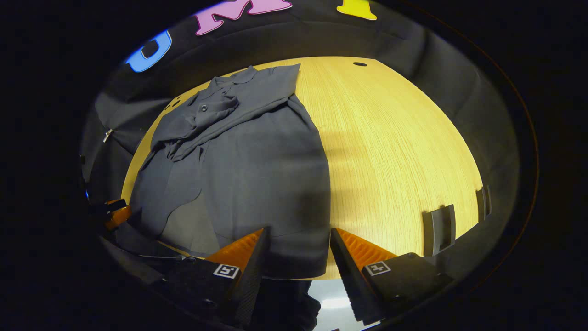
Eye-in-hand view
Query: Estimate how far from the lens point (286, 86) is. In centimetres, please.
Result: 26.5 centimetres.
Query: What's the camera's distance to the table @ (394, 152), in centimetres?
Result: 18.0 centimetres.
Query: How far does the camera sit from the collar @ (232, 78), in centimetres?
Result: 40.6 centimetres.
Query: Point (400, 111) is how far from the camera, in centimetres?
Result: 21.9 centimetres.
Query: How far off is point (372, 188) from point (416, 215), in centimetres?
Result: 7.8 centimetres.
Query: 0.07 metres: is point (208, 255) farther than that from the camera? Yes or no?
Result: Yes.
